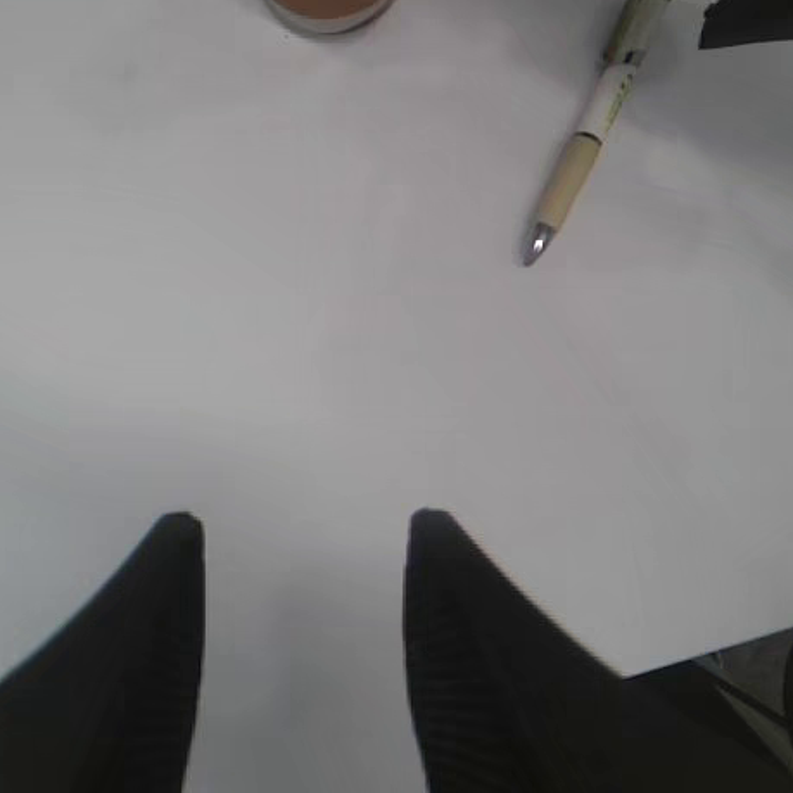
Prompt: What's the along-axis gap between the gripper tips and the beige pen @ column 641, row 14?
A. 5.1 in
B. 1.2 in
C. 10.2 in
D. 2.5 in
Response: C.

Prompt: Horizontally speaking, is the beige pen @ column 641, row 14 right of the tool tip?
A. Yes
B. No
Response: A.

